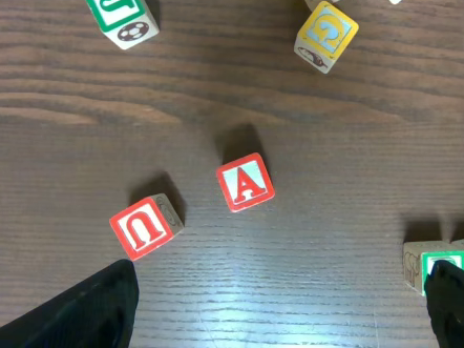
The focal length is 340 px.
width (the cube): 1.2 inches
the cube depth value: 8.4 inches
